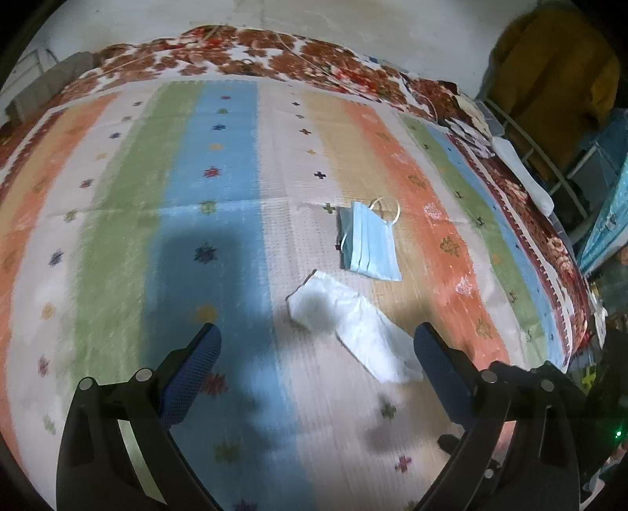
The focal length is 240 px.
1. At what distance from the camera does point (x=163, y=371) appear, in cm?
6.7 centimeters
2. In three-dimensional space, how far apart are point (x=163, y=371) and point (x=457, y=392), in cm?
10.6 centimeters
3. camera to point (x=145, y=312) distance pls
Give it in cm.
16.6 centimeters
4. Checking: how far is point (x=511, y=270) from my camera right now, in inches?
14.6 inches
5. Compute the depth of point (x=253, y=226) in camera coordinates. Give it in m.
0.243 meters
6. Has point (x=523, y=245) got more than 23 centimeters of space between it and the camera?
yep
